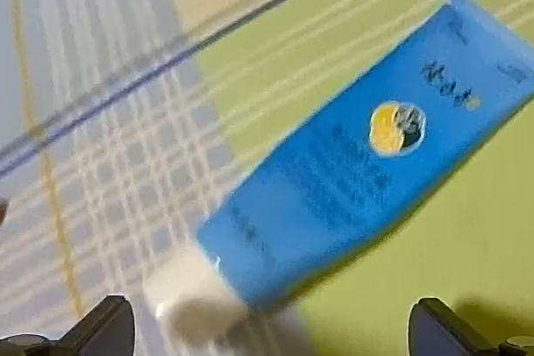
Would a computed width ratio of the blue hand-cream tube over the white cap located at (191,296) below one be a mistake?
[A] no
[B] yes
B
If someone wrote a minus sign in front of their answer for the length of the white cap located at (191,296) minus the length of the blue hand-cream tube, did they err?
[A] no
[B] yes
A
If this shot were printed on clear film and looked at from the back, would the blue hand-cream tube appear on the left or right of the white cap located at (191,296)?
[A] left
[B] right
A
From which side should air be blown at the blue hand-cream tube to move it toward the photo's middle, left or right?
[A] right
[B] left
A
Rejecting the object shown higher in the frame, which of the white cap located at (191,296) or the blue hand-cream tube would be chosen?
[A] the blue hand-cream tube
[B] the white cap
B
